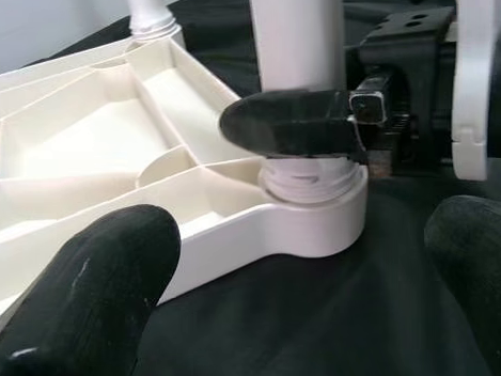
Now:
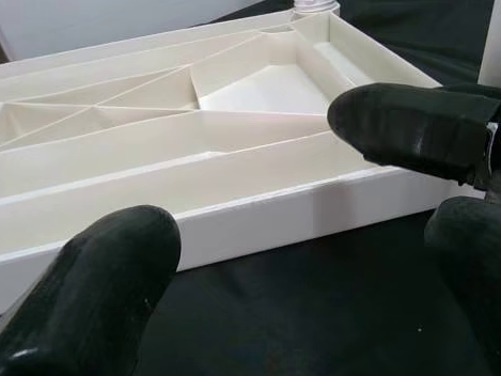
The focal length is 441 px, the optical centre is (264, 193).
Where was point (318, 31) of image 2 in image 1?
[159, 59]
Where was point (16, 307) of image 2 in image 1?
on the gripper
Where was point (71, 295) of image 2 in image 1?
on the gripper
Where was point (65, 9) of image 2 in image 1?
out of view
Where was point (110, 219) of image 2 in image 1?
on the gripper
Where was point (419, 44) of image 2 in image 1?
hidden
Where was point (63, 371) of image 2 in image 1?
on the gripper
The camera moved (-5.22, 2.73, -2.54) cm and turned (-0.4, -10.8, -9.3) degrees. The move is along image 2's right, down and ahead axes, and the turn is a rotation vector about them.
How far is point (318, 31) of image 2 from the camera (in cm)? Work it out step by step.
In image 1: (159, 59)
Lens distortion: small
Without the rotation = (159, 59) rotated by (0.4, 10.8, 9.3) degrees = (266, 50)
Shift in x = 266 − 318 = -52 px
Pixels from centre = 266 − 264 = 2 px
Depth = (focal length × move right − pixels from centre × move ahead) / shift = (441 × (-5.22) − 2 × (-2.54)) / (-52) = (-2302.02 − (-5.08)) / (-52) = -2296.94 / (-52) = 44.2 cm
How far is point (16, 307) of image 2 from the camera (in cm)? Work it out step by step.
In image 1: it moves with the camera, so can't triangulate
Depth by eye ≈ 6.2 cm
